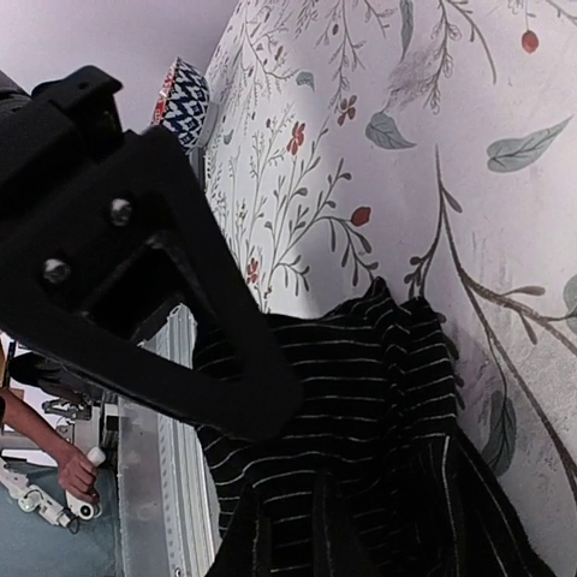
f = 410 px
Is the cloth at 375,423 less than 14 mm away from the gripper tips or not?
no
